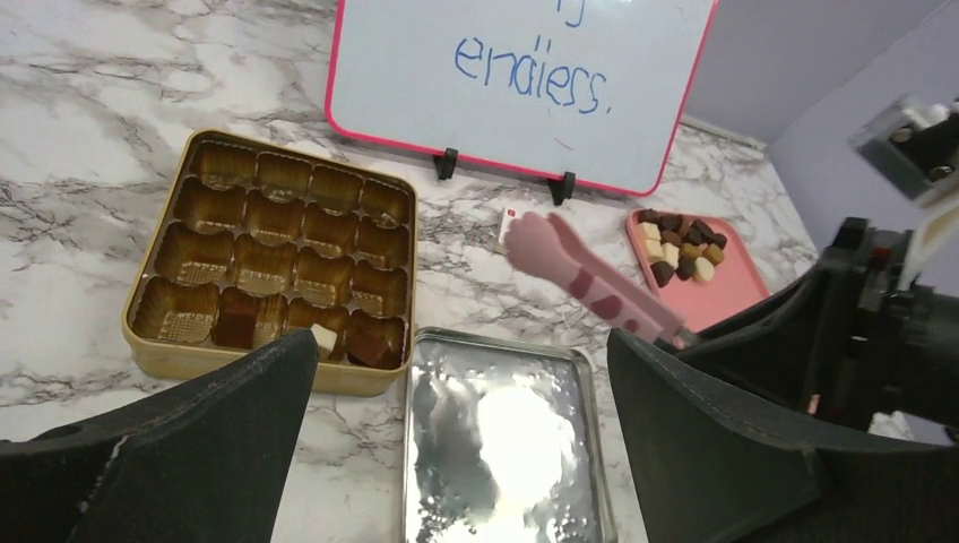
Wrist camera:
Question: would 40 cm of forward travel leave the gripper short of the gold tin seen at (265, 215)
[A] No [B] Yes
Answer: [A] No

Question: How far do the fingertips need to slide left or right to match up with the gold tin seen at (265, 215)?
[A] left by 17 cm [B] right by 17 cm
Answer: [A] left by 17 cm

